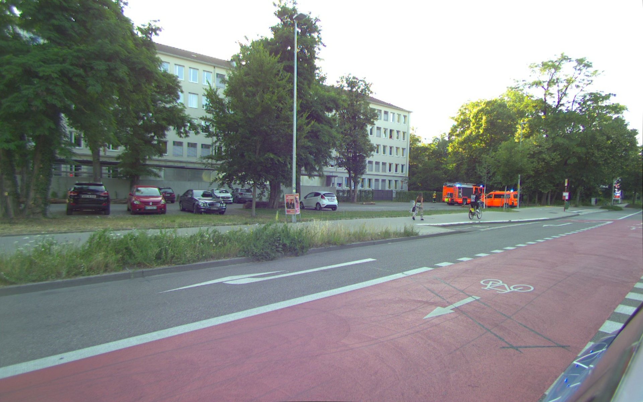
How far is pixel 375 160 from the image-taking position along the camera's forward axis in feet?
207

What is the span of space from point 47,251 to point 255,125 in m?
11.1

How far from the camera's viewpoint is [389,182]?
216 ft

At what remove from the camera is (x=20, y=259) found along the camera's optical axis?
5823 millimetres

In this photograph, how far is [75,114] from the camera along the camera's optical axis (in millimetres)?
13792

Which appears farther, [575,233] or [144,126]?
[144,126]

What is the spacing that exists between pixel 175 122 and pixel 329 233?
28.7 metres

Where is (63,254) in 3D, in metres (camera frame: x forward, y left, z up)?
(6.14, 4.70, -1.02)

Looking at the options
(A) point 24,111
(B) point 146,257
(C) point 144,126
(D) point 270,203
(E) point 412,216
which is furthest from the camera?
(C) point 144,126

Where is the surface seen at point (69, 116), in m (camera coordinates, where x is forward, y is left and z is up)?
(13.43, 10.00, 3.14)

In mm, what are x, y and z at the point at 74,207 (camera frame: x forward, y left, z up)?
(16131, 11787, -498)

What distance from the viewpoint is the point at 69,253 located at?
6.21 meters

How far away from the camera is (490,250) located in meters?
9.36

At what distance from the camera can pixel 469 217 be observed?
2111 cm

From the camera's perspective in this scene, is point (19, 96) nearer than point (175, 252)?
No

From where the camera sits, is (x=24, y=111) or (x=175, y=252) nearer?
(x=175, y=252)

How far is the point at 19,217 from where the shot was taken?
1292 centimetres

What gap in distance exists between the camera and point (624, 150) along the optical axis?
142ft

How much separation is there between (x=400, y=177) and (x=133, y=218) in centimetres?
5806

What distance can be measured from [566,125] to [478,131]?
49.9 ft

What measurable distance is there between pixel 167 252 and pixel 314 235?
3.99 m

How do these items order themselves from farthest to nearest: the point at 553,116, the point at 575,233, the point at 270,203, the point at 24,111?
1. the point at 553,116
2. the point at 270,203
3. the point at 575,233
4. the point at 24,111

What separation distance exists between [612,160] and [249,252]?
55048mm
